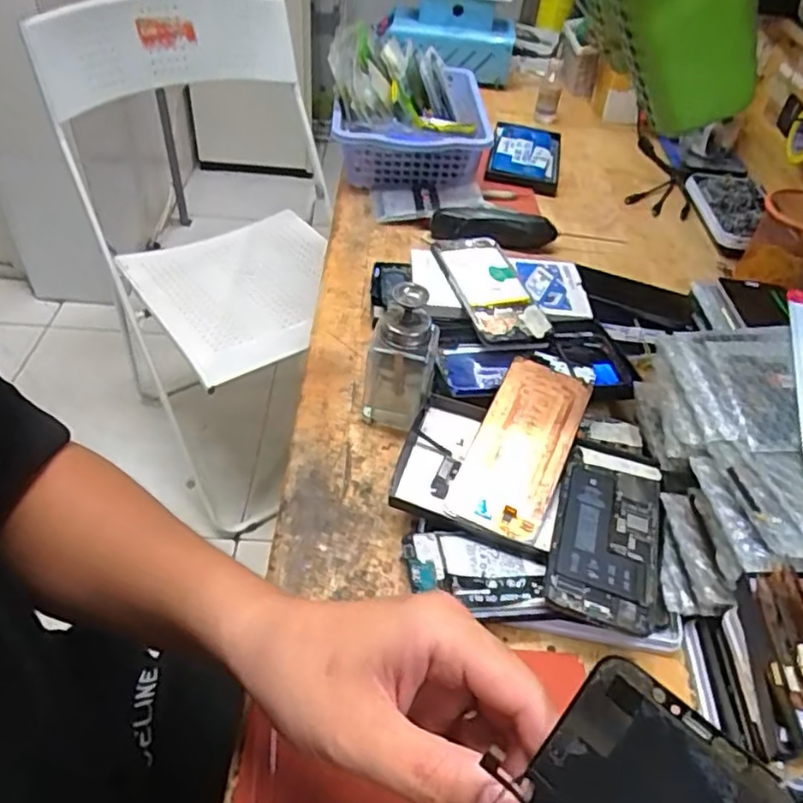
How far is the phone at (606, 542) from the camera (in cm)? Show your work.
Edge pixels: (600, 451), (600, 625)
Physical size parallel to the image plane: about 12.3 cm
Apparent size = 625 - 451 = 174 px
Focal length: about 650 px
Distance from the camera = focal length * physical size / apparent size = 650 * 12.3 / 174 = 45.9 cm
